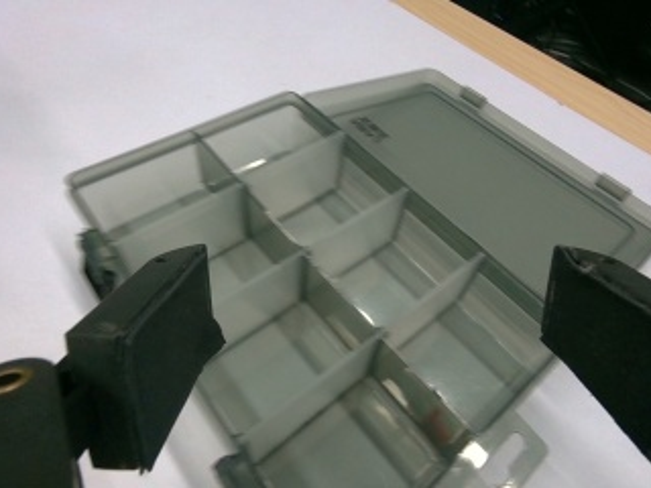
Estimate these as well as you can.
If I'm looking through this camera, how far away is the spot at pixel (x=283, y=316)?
0.214 m.

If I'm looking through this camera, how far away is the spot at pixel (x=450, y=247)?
0.217 m.

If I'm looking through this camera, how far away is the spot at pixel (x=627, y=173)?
0.299 m.

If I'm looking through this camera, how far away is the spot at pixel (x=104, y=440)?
0.068 m.

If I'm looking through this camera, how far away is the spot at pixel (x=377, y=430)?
0.185 m.

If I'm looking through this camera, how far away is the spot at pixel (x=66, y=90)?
0.309 m.

